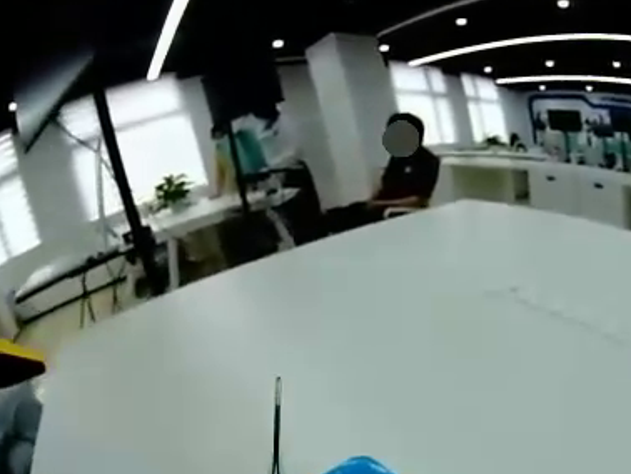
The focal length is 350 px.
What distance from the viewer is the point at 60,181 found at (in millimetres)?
3111

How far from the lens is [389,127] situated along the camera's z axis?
1.946 m

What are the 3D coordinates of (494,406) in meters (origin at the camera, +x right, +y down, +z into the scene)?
(0.146, 0.121, 0.228)

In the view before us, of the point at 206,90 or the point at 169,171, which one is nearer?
the point at 206,90

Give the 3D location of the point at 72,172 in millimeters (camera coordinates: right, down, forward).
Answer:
(-2566, -872, 3175)

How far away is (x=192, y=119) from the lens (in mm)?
3779

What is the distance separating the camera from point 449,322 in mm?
366

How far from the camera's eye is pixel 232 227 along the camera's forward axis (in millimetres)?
2372

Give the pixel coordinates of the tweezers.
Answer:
[276, 439]

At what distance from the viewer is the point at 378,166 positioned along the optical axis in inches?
147.12

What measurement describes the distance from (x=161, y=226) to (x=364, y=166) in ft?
7.475

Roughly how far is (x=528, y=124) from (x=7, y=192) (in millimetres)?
7922

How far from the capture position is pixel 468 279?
47.1 cm

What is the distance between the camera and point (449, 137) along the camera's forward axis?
16.482ft

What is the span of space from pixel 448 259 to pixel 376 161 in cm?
329.6

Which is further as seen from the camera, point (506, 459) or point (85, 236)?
point (85, 236)

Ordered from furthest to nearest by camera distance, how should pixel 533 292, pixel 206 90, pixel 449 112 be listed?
pixel 449 112, pixel 206 90, pixel 533 292

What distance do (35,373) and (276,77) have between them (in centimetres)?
166.6
